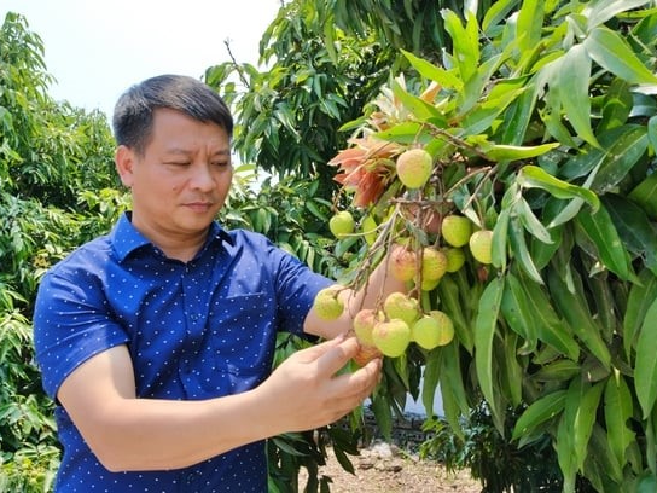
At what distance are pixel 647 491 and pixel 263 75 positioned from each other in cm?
177

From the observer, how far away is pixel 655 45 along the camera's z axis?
27.8 inches

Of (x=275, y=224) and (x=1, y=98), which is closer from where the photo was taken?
(x=275, y=224)

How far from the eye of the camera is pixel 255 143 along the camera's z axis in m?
2.25

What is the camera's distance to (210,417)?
845mm

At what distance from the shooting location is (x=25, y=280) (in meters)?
3.40

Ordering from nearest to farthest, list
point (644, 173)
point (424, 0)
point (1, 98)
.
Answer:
point (644, 173) < point (424, 0) < point (1, 98)

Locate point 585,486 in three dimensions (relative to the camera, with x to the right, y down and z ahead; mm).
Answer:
(592, 553, 1648)

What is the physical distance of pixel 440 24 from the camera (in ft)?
5.38

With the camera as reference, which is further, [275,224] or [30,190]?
[30,190]

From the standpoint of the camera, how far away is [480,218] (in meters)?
0.72

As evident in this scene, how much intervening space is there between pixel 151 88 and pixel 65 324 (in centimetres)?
38

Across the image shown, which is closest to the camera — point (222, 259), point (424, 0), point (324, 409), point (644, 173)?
point (644, 173)

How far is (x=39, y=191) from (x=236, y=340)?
12.4 ft

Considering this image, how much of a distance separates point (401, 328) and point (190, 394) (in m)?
0.47

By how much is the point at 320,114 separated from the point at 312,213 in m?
0.36

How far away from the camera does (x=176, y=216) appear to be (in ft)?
3.61

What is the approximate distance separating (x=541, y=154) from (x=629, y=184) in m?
0.09

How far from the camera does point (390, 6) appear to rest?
5.29ft

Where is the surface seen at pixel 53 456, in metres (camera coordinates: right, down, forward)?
(-1.09, 0.83, 2.81)

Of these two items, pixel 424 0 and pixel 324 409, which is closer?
pixel 324 409

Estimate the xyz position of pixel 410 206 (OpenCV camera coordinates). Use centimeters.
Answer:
(9, -4, 78)

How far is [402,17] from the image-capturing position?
170cm
